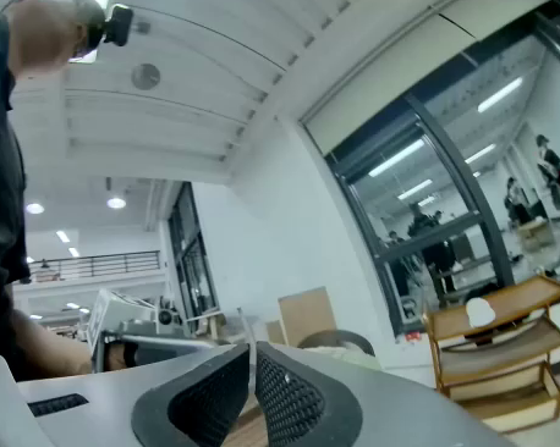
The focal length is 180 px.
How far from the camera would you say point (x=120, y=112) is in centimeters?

134 cm

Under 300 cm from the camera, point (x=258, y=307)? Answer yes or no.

yes

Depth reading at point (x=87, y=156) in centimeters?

135 cm

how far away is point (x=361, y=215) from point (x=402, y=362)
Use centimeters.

120 cm

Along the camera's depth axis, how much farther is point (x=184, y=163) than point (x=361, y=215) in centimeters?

45 cm

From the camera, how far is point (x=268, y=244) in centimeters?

197 cm

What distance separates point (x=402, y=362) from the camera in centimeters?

95 cm

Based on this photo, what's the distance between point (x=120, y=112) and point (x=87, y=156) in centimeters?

61 cm

